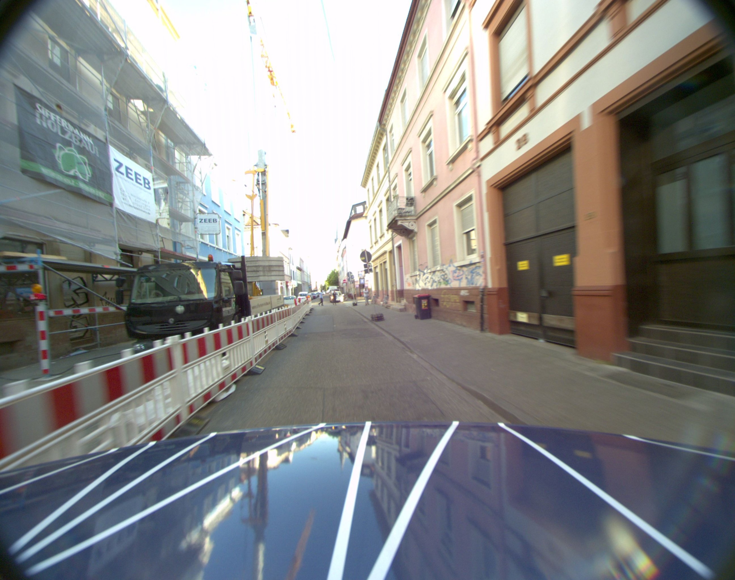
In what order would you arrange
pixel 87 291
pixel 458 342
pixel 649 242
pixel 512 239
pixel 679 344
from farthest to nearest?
pixel 87 291
pixel 458 342
pixel 512 239
pixel 649 242
pixel 679 344

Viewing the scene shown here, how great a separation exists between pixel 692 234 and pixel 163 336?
9.57 metres

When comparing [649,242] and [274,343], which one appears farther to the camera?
[274,343]

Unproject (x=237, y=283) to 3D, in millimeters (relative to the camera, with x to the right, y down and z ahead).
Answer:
(-3349, -229, 6592)

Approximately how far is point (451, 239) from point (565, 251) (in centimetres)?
423

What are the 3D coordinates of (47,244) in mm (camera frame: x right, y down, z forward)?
(-9138, -1373, 7343)

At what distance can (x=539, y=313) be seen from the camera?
5565mm

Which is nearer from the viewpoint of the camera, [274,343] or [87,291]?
[274,343]

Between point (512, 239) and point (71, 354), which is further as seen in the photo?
point (71, 354)

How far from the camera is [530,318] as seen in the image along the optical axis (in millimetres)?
5857

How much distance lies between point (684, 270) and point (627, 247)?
2.18 feet

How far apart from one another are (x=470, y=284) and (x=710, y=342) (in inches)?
188

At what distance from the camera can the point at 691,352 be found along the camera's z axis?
338 cm

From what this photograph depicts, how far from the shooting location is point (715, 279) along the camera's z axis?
326 centimetres

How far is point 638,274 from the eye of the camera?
12.8ft

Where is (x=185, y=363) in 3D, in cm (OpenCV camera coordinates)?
(-224, 86, 316)

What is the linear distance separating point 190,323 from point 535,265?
25.9 ft

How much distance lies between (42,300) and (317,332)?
7987mm

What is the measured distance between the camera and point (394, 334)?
29.2 ft

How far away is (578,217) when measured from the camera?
4.49 meters

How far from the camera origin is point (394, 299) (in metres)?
18.0

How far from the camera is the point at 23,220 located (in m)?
5.78

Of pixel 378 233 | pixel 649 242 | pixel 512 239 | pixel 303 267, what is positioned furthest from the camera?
pixel 303 267
